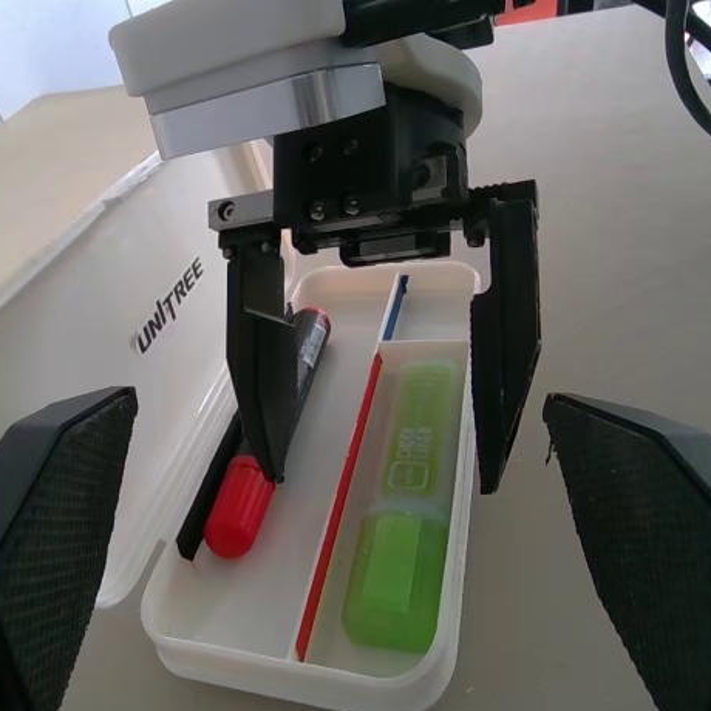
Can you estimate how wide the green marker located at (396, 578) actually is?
Looks like 22 millimetres.
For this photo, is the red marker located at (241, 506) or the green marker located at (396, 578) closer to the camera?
The green marker, it seems.
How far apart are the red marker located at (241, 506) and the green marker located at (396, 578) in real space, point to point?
Best guess: 55 millimetres.
